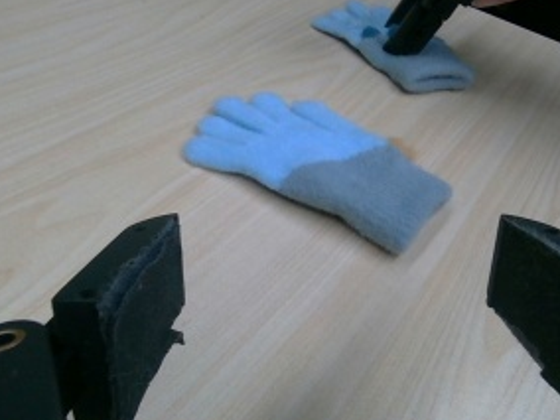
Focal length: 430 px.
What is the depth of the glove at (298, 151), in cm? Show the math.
Actual size ≈ 13.2 cm
Edge pixels: (214, 114), (434, 212)
Size in pixels = √((434 - 214)² + (212 - 114)²) = 241 px
Distance = focal length × actual size / size in pixels = 430 × 13.2 / 241 = 23.6 cm
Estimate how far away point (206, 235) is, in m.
0.19
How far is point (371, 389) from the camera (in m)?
0.15
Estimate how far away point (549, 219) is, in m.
0.23
